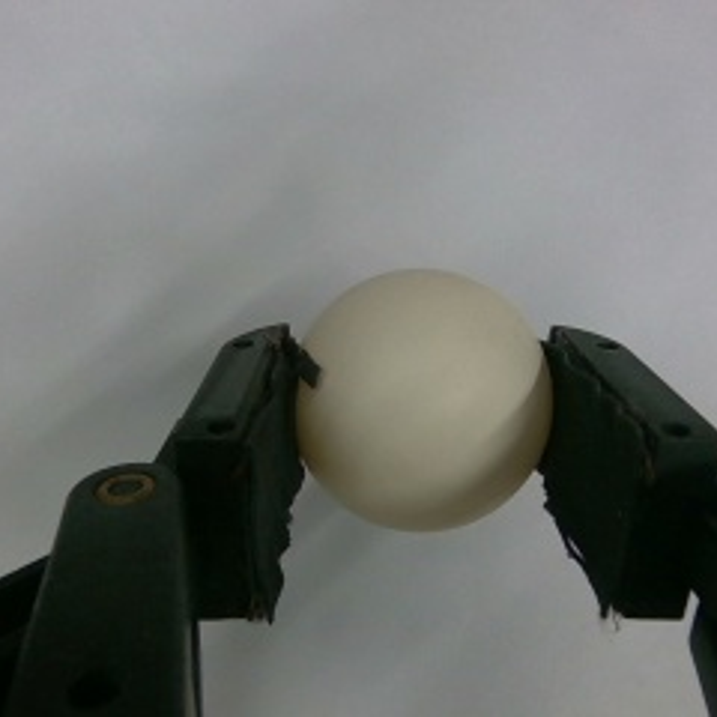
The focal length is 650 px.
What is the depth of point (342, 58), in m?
0.164
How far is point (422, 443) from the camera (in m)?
0.088
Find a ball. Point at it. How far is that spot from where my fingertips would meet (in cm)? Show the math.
Where the fingertips would meet: pixel (413, 402), depth: about 11.4 cm
Ball: pixel (425, 404), depth: about 8.8 cm
Forward = object depth - fingertip depth = 8.8 - 11.4 = -2.6 cm
Right of the fingertips: about -0.1 cm
Down from the fingertips: about -0.1 cm
Total distance = sqrt(forward^2 + right^2 + down^2) = sqrt((-2.6)^2 + (-0.1)^2 + (-0.1)^2) = 2.6 cm
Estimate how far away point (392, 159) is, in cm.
16.0
